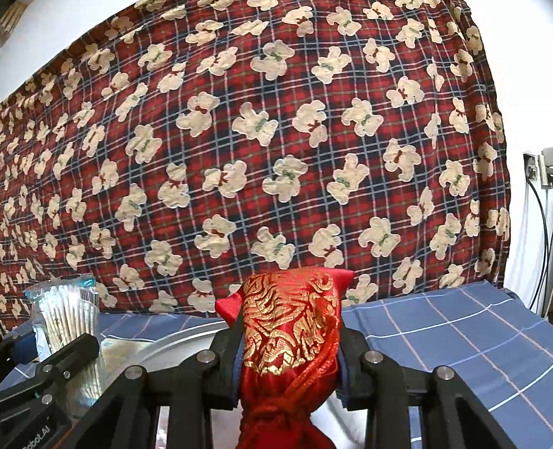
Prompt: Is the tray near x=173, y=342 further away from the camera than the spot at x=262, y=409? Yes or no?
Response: Yes

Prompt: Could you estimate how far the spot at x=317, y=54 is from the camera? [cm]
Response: 35.8 centimeters

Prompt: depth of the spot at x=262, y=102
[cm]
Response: 37.0 centimeters

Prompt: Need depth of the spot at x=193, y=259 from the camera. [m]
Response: 0.411 meters

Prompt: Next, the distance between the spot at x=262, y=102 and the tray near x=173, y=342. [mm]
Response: 375 millimeters

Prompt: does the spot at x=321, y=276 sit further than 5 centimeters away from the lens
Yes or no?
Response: Yes

